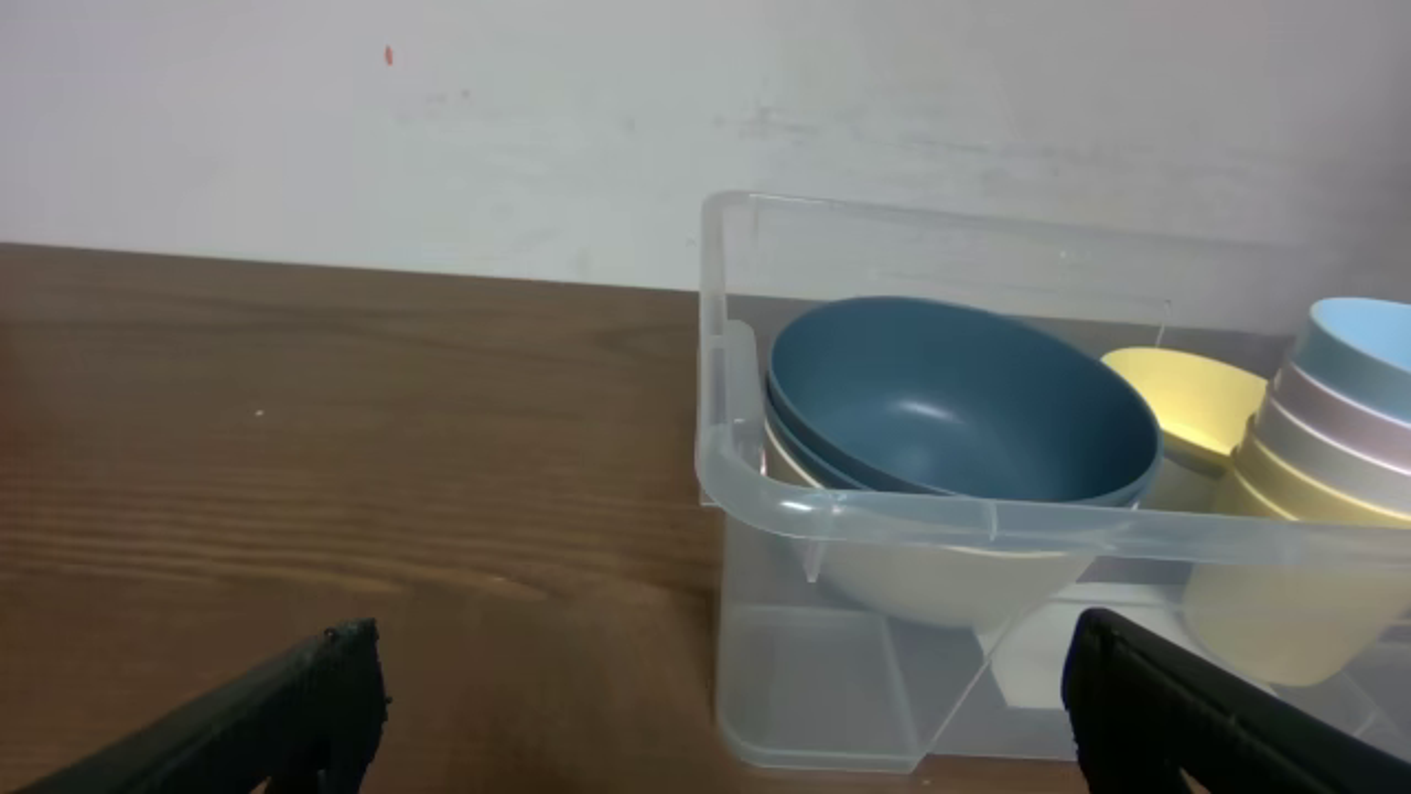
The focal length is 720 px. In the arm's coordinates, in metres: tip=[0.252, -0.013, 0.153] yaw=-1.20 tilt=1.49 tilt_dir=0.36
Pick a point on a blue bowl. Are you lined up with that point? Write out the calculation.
Blue bowl: at (929, 395)
Going straight down, the gripper lands: below the image
Offset right in the image ≈ 0.131 m
Offset up in the image ≈ 0.261 m
Image right, in the arm's axes = (cos(yaw), sin(yaw)) = (cos(-1.20), sin(-1.20)) = (0.362, -0.932)
Image up, in the arm's axes = (-sin(yaw), cos(yaw)) = (0.932, 0.362)
Move = offset right * image right + offset up * image up = 0.131 * (0.362, -0.932) + 0.261 * (0.932, 0.362) = (0.291, -0.028) m
Target = tip + move = (0.252, -0.013) + (0.291, -0.028) = (0.543, -0.041) m
Distance to move = sqrt(0.291^2 + (-0.028)^2) = 0.292 m
Lined up (within 0.02 m)? 0.292 >= 0.02, so no
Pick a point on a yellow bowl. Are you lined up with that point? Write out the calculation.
Yellow bowl: at (1202, 393)
Going straight down, the gripper lands: below the image
Offset right in the image ≈ 0.300 m
Offset up in the image ≈ 0.290 m
Image right, in the arm's axes = (cos(yaw), sin(yaw)) = (cos(-1.20), sin(-1.20)) = (0.362, -0.932)
Image up, in the arm's axes = (-sin(yaw), cos(yaw)) = (0.932, 0.362)
Move = offset right * image right + offset up * image up = 0.300 * (0.362, -0.932) + 0.290 * (0.932, 0.362) = (0.379, -0.175) m
Target = tip + move = (0.252, -0.013) + (0.379, -0.175) = (0.631, -0.188) m
Distance to move = sqrt(0.379^2 + (-0.175)^2) = 0.417 m
Lined up (within 0.02 m)? 0.417 >= 0.02, so no
